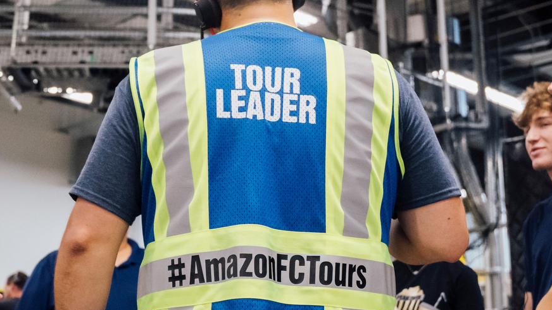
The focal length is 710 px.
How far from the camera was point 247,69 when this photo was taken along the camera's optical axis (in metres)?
1.16

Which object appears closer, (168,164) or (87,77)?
(168,164)

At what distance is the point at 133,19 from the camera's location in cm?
629

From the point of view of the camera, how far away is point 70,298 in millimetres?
1121

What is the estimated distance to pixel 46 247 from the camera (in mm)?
10002

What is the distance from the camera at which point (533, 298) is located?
7.81ft

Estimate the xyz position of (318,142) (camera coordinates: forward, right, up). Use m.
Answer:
(1.14, 0.07, 0.02)

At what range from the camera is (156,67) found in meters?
1.18

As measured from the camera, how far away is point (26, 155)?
10.4 m

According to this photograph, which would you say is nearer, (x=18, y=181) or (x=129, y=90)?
(x=129, y=90)

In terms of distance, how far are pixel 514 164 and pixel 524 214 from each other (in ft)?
1.47

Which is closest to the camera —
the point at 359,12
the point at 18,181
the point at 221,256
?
the point at 221,256

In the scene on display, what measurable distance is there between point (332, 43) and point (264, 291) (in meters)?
0.46

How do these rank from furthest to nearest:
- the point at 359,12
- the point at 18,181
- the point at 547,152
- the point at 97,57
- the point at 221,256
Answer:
the point at 18,181 > the point at 359,12 > the point at 97,57 > the point at 547,152 > the point at 221,256

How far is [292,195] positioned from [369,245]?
0.15 m

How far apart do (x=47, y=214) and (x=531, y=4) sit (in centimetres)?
725

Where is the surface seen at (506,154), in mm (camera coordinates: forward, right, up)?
(6829, 2166, -2)

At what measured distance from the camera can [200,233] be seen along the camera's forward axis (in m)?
1.08

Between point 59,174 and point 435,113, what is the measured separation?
6374 mm

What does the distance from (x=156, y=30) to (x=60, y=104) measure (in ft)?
20.5

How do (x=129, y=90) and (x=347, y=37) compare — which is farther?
(x=347, y=37)

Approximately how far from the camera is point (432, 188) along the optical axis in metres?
1.25

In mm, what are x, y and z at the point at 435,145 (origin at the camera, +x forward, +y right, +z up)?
(1269, 279, 15)
